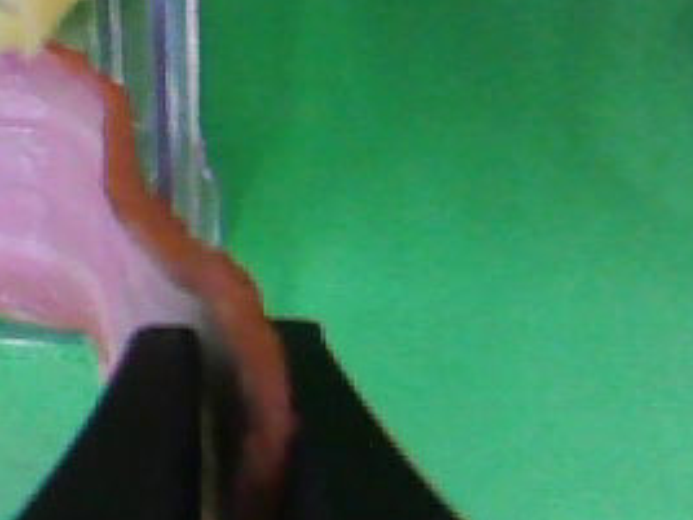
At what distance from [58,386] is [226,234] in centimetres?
3.9

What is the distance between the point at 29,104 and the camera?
0.164m

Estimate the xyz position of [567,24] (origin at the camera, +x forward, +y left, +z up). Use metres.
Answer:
(0.166, -0.028, 0.030)

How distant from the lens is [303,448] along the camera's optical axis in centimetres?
9.6

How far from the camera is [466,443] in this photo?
0.660 ft

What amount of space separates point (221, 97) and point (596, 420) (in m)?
0.074

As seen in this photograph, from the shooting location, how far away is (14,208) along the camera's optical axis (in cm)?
17.4

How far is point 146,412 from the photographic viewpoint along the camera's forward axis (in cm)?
9.9

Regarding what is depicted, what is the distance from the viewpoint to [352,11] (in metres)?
0.165

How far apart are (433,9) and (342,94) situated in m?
0.017

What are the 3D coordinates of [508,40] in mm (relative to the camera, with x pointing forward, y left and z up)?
(167, -21, 29)

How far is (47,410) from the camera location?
200mm

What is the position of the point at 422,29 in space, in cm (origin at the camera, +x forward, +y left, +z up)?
(16.6, -1.0, 3.0)

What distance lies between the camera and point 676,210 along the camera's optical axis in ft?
0.589

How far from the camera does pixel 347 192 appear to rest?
17.9cm

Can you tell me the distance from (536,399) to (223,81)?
2.65 inches

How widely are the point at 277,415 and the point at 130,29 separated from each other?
0.082 m

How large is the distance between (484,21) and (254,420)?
0.267 ft
